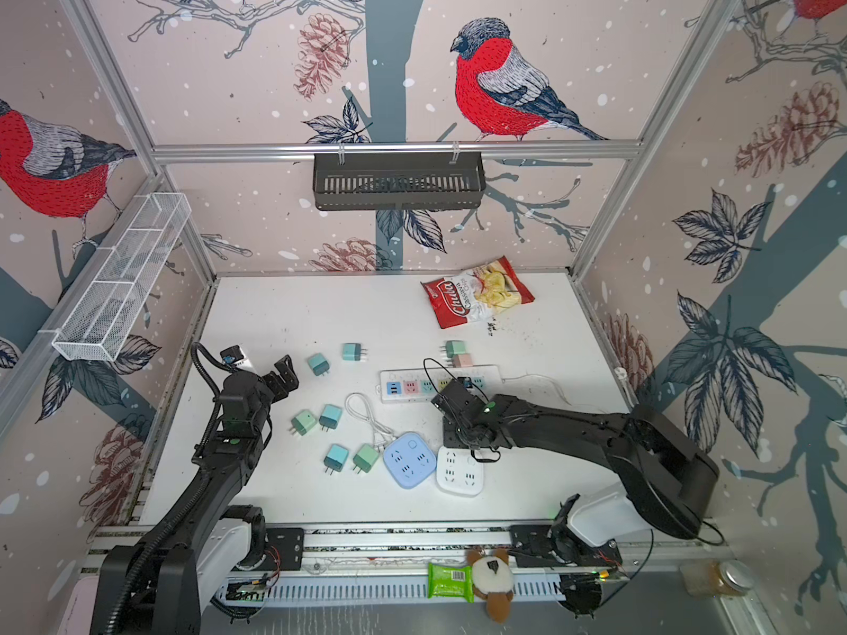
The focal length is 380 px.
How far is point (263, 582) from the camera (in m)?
0.723
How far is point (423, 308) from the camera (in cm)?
114.3
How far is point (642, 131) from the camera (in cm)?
91.5
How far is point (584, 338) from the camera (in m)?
1.070
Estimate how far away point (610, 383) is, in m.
0.985
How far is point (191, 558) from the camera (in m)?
0.421
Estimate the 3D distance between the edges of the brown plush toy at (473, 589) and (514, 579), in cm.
7.8
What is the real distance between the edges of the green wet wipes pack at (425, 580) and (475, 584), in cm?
9.0
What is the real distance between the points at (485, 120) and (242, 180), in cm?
64.3
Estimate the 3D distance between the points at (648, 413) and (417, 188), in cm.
77.9
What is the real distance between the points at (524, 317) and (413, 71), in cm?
69.8
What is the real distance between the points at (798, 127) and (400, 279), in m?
0.898
